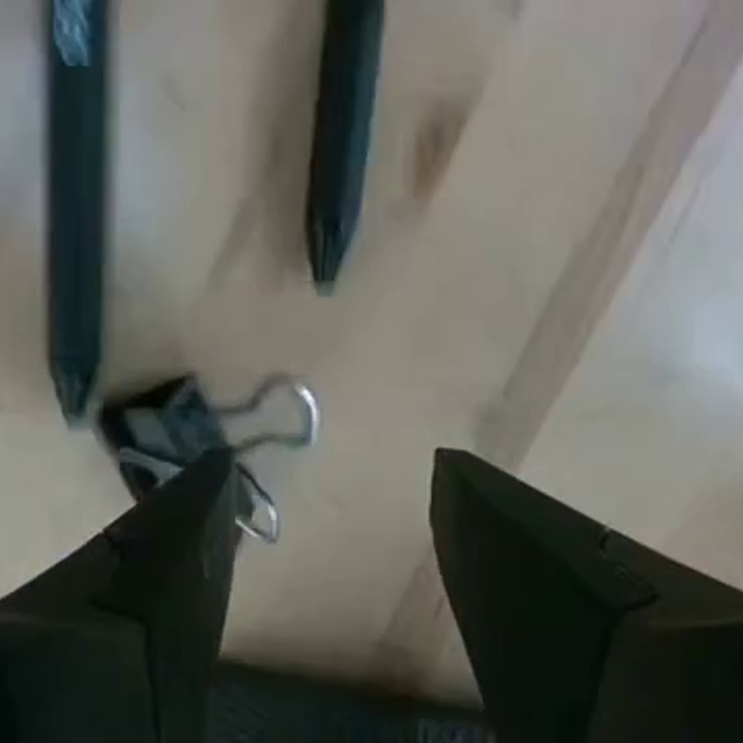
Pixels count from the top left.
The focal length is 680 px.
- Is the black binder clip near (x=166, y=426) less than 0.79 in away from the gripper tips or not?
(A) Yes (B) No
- (B)
